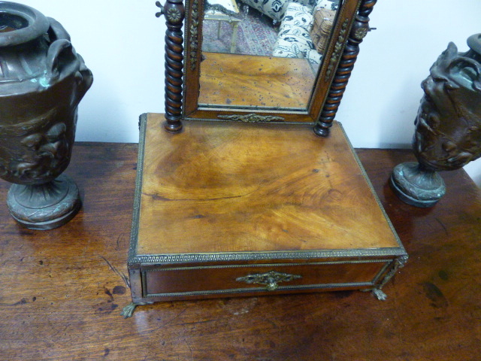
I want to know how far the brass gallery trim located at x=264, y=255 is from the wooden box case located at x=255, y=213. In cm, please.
6.8 centimeters.

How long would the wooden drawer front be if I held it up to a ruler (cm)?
34.6 centimeters.

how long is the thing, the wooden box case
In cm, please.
36.4 centimeters.

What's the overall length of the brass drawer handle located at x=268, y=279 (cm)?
9.3 centimeters.

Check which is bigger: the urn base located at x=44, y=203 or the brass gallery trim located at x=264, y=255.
The brass gallery trim.

